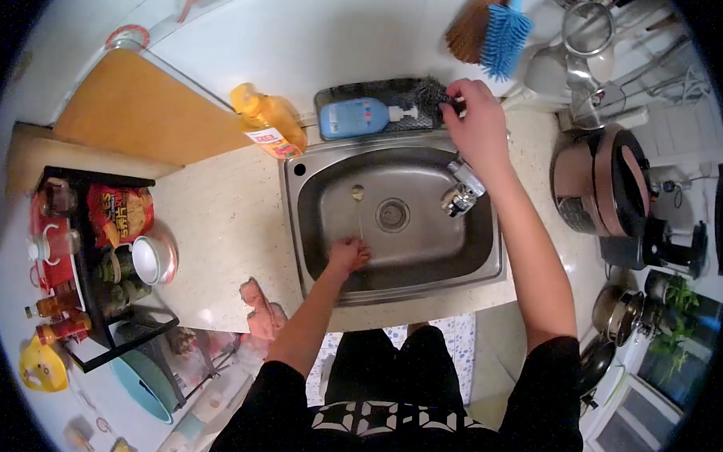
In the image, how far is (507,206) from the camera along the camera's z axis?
0.27 metres

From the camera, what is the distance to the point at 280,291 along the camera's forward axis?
0.60m

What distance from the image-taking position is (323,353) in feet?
4.68

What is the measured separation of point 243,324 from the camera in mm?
614

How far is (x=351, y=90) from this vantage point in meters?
0.41

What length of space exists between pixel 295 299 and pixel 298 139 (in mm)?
397

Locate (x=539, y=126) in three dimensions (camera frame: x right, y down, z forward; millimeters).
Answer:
(525, -284, 537)

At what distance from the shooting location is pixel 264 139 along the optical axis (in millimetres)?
438

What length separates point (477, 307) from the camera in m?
0.59

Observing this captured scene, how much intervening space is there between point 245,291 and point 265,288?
0.06 meters

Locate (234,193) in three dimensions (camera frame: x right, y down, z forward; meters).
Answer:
(-0.348, -0.088, 0.607)

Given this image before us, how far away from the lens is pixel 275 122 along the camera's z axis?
0.45m

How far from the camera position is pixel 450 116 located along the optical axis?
0.980 ft

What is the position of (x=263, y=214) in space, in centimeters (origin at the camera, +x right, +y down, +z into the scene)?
(-25.1, -3.0, 59.5)
